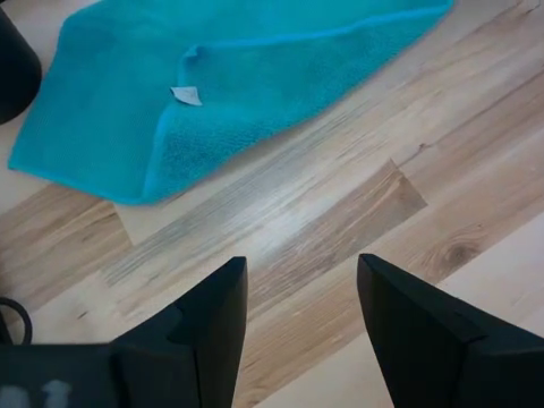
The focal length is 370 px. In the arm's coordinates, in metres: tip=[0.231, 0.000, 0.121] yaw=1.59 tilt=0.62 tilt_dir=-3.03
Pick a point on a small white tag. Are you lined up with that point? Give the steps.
Small white tag: at (186, 96)
Where the gripper would land if it went straight down: (296, 291)
Offset right in the picture ≈ -0.077 m
Offset up in the picture ≈ 0.140 m
Picture right, in the arm's axes = (cos(yaw), sin(yaw)) = (cos(1.59), sin(1.59)) = (-0.019, 1.000)
Picture up, in the arm's axes = (-sin(yaw), cos(yaw)) = (-1.000, -0.019)
Move = offset right * picture right + offset up * picture up = -0.077 * (-0.019, 1.000) + 0.140 * (-1.000, -0.019) = (-0.139, -0.080) m
New position = tip + move = (0.231, 0.000) + (-0.139, -0.080) = (0.092, -0.080) m
Length of the move = sqrt((-0.139)^2 + (-0.080)^2) = 0.160 m
Lined up (within 0.02 m)? 0.160 >= 0.02, so no
